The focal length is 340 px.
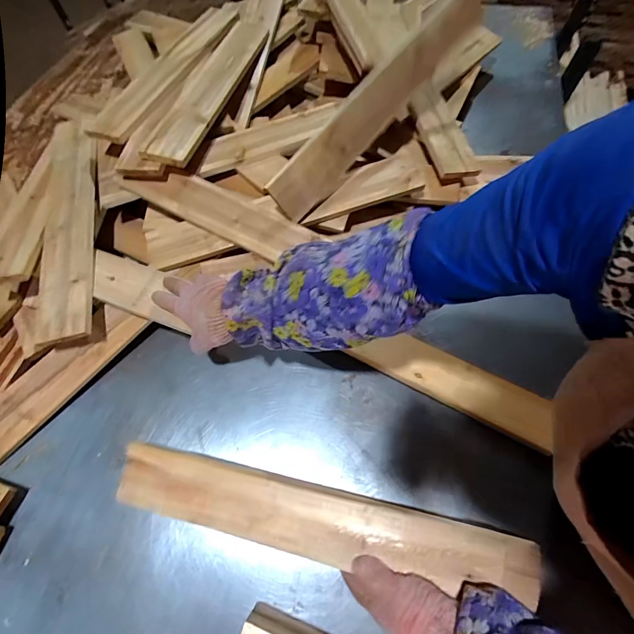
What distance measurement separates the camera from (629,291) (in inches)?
6.99

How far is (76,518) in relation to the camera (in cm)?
48.7

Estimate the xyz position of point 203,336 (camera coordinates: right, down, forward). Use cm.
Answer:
(-16.0, 2.7, 48.7)

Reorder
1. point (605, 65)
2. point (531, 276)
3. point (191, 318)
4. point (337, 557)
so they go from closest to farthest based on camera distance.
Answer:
point (531, 276) → point (337, 557) → point (191, 318) → point (605, 65)

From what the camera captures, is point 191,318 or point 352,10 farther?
point 352,10

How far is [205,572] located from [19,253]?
1.887 feet

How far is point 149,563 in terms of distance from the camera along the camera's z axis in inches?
18.14

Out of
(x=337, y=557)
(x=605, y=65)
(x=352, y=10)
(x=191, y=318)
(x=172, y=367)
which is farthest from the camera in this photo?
(x=605, y=65)

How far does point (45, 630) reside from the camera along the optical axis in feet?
1.422

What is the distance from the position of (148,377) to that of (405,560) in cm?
46.1

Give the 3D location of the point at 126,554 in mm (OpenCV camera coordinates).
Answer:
(-254, 317, 468)

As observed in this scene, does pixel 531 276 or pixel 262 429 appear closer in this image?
pixel 531 276

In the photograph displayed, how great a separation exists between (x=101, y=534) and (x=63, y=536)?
0.167 feet

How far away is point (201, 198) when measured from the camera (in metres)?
0.600

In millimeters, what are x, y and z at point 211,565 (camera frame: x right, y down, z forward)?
(-138, 325, 459)

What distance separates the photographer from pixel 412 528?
402 mm

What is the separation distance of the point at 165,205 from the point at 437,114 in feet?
1.899

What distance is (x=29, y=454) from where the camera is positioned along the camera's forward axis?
52.4cm

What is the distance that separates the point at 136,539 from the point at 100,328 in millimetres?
318

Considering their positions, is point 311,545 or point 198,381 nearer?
point 311,545

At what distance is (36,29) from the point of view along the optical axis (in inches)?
56.31

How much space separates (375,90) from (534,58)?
64.6 centimetres

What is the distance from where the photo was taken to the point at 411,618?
1.149ft
